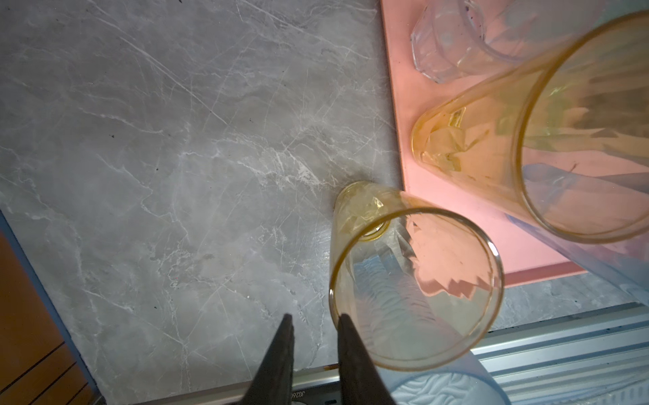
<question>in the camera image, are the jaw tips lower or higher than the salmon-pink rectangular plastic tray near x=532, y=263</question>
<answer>Lower</answer>
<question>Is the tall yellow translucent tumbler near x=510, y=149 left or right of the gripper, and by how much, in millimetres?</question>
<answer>78 millimetres to the right</answer>
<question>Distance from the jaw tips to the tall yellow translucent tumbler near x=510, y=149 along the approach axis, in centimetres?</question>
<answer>3 centimetres</answer>
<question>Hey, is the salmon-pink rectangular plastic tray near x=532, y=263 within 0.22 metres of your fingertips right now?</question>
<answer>No</answer>
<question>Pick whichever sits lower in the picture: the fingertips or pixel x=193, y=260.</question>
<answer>The fingertips</answer>
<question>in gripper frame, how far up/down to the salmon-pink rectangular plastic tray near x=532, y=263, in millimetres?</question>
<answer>86 millimetres down</answer>
